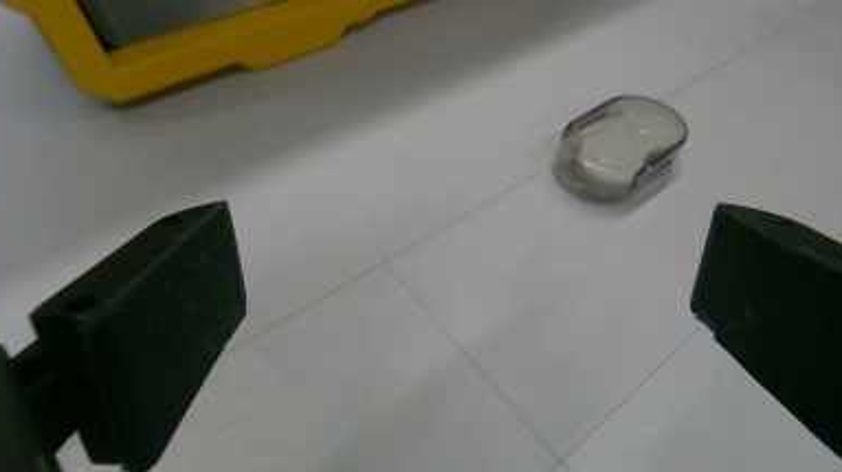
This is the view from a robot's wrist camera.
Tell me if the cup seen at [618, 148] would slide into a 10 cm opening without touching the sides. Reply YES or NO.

YES.

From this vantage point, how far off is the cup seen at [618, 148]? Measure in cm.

20.4 cm.

